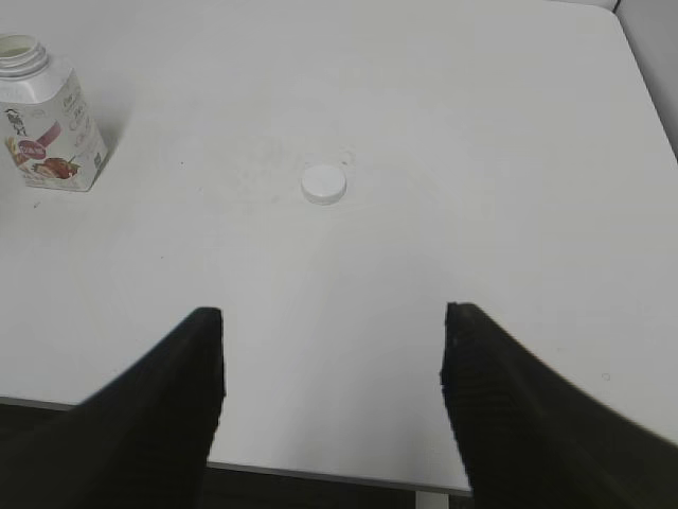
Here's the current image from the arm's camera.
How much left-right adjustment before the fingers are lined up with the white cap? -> left: 0.5 cm
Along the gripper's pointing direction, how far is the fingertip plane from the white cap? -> 30.8 cm
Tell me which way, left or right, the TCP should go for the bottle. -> left
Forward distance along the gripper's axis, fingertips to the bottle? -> 28.2 cm
